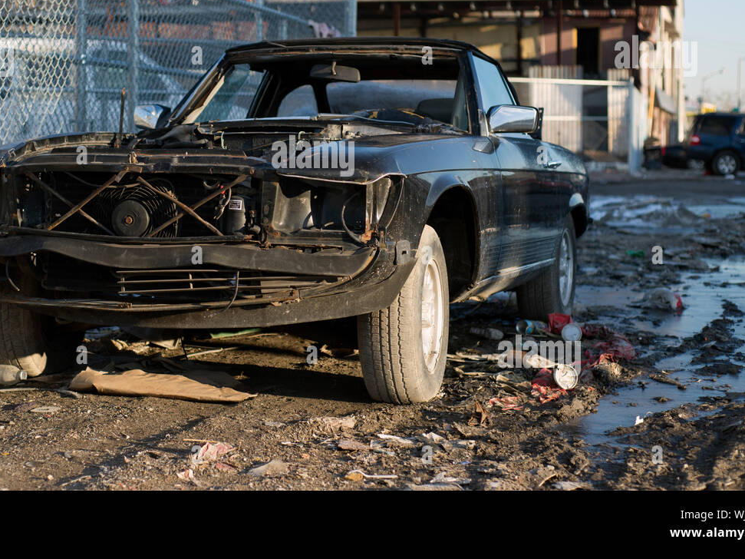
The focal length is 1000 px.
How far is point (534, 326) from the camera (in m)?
6.223
